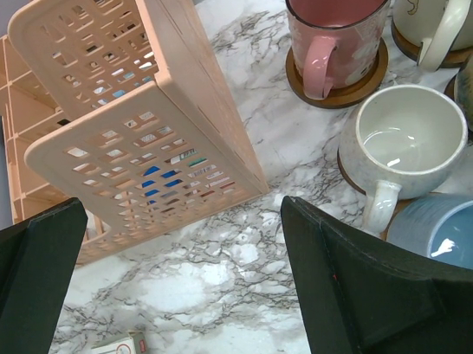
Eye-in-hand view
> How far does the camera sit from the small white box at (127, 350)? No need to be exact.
357 millimeters from the camera.
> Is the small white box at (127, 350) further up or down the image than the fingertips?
In the image, the small white box at (127, 350) appears further down.
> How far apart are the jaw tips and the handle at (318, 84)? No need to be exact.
approx 193 millimeters
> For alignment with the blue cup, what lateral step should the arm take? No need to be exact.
176 millimeters right.
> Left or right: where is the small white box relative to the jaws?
Left for the small white box.
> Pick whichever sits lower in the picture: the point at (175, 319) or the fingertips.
The point at (175, 319) is lower in the picture.
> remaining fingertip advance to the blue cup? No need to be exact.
About 36 millimeters, forward only.
